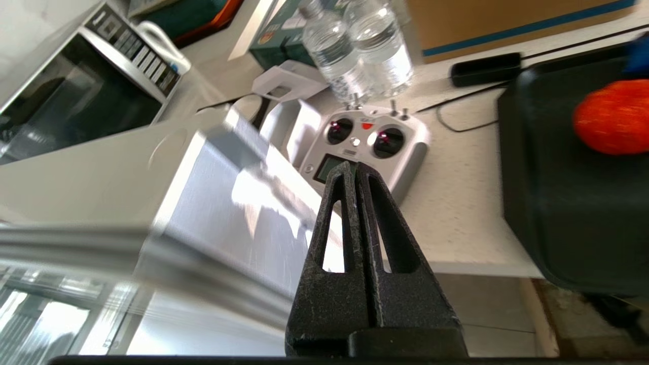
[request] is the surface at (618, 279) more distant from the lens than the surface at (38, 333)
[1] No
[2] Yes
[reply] [1]
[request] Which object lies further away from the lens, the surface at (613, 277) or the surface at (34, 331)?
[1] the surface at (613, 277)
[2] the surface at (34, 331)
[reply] [2]
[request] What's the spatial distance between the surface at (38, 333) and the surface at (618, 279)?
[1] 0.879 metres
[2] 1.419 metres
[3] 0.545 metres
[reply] [1]
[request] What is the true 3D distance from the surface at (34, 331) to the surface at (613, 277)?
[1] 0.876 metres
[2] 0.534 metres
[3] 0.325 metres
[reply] [1]
